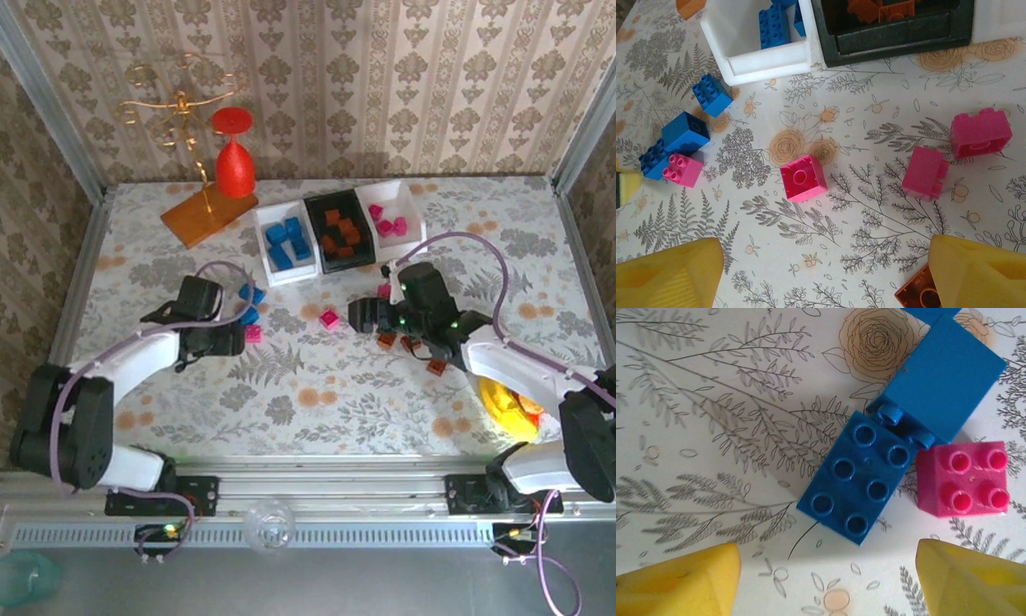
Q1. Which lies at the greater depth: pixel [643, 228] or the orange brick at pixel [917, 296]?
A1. Pixel [643, 228].

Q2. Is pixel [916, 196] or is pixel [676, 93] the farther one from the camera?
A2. Pixel [676, 93].

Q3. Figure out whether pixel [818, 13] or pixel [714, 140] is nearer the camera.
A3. Pixel [818, 13].

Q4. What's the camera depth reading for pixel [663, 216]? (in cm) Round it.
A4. About 29 cm.

